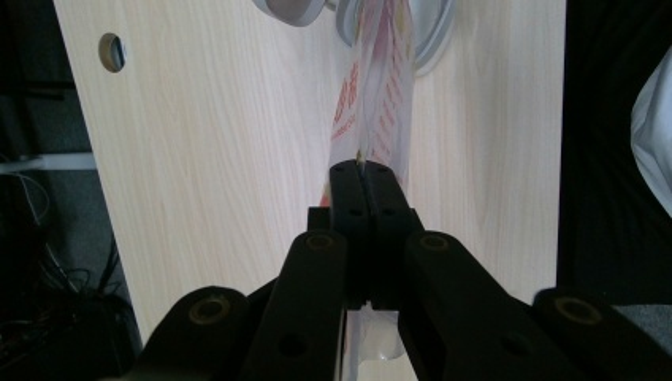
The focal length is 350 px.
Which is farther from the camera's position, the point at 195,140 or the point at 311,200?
the point at 195,140

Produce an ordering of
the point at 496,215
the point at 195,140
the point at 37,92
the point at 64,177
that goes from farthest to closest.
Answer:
the point at 64,177 > the point at 37,92 > the point at 195,140 > the point at 496,215

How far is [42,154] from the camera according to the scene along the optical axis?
1.45 metres

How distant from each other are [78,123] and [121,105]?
45.09 inches

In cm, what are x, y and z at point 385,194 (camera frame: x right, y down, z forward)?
(1.4, 0.1, 9.9)

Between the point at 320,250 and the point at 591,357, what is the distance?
0.05 m

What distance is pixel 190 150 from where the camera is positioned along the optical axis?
1.462ft

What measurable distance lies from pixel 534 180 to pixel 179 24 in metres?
0.42

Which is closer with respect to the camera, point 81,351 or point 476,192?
point 476,192

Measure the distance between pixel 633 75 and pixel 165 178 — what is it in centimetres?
55.6

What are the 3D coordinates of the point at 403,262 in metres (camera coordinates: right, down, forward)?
(0.016, 0.017, 0.080)

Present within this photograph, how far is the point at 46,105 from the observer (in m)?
1.37

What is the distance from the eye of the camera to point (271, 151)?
1.335 ft

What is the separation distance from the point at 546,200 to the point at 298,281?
33.0 cm

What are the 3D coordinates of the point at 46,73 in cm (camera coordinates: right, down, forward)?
(-113.2, -45.8, 133.7)

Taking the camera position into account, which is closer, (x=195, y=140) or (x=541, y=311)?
(x=541, y=311)

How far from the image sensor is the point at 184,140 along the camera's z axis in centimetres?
44.5

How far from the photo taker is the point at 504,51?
30.5 centimetres

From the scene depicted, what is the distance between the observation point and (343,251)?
0.239 ft

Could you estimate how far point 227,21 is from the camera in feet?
1.26

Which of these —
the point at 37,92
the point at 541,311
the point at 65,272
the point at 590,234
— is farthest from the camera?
the point at 65,272

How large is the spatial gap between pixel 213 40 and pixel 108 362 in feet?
4.75

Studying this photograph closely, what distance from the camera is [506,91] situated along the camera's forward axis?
12.28 inches
